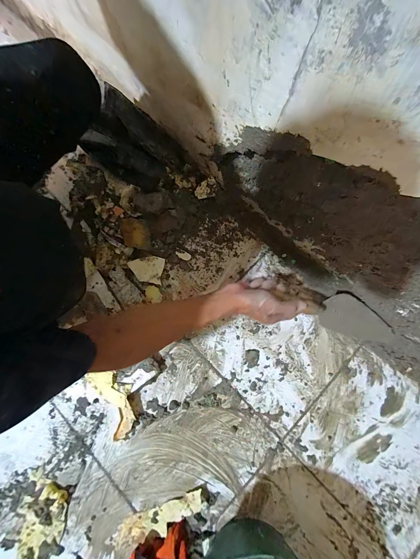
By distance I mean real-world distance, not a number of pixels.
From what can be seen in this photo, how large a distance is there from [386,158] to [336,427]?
51.6 centimetres

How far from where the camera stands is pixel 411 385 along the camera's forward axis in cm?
52.8

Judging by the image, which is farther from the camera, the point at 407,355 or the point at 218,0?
the point at 407,355

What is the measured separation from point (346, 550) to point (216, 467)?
282mm

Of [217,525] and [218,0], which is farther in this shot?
[217,525]

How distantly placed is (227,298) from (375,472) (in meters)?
0.48

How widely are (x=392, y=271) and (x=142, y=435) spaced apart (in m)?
0.57

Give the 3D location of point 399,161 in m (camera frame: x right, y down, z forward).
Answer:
(0.199, -0.124, 0.253)

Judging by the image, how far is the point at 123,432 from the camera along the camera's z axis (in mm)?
501

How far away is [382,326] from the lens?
0.50 m

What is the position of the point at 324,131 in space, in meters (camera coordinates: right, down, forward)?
(0.138, -0.178, 0.289)

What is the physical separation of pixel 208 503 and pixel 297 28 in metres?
0.73

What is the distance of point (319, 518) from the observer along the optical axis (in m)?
0.47

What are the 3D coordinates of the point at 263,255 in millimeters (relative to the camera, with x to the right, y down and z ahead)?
(135, -61, 602)

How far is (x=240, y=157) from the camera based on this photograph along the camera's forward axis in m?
0.48

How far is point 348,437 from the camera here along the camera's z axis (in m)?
0.51

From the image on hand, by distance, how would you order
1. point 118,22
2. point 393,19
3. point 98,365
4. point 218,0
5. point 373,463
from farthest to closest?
point 373,463 → point 118,22 → point 98,365 → point 218,0 → point 393,19

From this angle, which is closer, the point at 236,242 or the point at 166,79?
the point at 166,79

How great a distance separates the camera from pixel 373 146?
0.26 m

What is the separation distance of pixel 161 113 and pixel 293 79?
404mm

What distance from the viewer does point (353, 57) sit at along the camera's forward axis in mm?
216

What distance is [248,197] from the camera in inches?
22.54

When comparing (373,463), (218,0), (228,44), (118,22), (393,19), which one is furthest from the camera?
(373,463)
